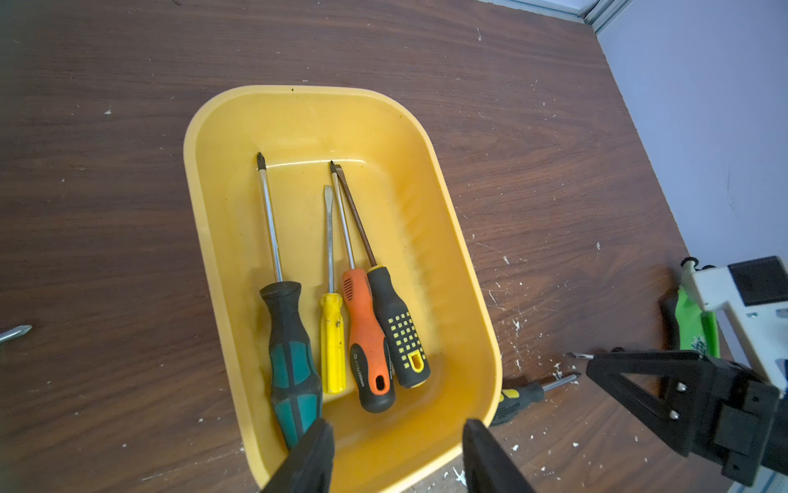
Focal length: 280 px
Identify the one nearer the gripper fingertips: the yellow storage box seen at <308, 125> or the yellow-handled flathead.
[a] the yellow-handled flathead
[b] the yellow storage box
a
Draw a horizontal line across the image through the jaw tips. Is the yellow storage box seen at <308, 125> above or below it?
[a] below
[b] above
b
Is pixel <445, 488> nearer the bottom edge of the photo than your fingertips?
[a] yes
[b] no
a
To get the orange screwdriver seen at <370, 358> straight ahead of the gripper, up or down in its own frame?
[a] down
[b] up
a
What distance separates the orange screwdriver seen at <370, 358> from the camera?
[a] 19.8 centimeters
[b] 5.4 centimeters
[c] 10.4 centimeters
a
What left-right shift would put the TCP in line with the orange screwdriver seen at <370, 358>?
1.7 centimeters to the left
